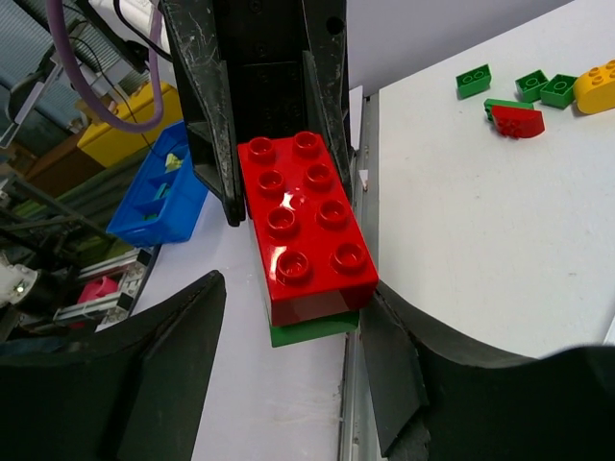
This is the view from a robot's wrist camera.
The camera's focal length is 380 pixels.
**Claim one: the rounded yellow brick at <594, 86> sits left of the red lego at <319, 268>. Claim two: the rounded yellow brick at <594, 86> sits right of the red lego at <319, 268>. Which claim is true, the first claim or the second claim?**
The second claim.

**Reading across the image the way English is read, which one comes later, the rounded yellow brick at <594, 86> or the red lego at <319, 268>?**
The rounded yellow brick.

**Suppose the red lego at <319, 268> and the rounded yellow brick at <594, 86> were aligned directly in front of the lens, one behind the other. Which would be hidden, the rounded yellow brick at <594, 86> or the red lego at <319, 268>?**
The rounded yellow brick.

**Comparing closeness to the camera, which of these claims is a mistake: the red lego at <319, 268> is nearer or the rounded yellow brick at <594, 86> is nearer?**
The rounded yellow brick is nearer.

